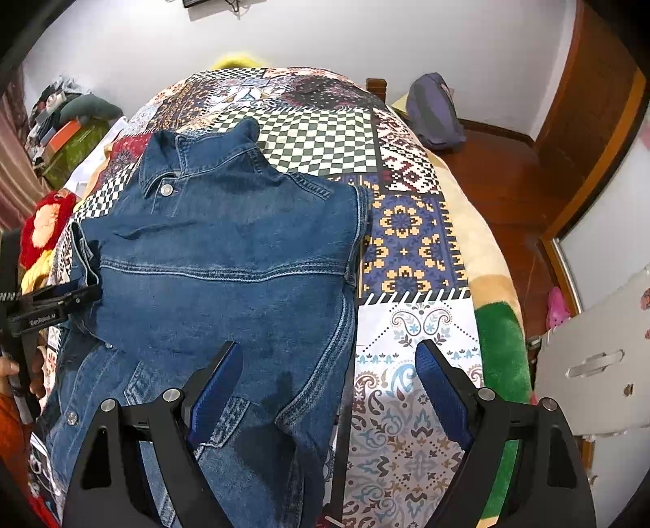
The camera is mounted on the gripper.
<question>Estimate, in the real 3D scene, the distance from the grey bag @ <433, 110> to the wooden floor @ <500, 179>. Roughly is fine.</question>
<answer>approximately 53 centimeters</answer>
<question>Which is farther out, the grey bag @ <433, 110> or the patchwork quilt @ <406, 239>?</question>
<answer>the grey bag</answer>
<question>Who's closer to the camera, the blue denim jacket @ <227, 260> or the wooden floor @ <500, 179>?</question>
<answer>the blue denim jacket</answer>
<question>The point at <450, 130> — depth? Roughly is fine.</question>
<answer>approximately 107 centimeters</answer>
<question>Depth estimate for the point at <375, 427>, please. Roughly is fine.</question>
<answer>approximately 15 centimeters</answer>
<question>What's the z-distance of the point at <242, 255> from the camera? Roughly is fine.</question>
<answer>approximately 22 centimeters</answer>
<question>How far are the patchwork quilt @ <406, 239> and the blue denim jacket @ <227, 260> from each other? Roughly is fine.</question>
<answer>approximately 17 centimeters</answer>
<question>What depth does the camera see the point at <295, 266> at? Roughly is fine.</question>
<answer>approximately 20 centimeters</answer>
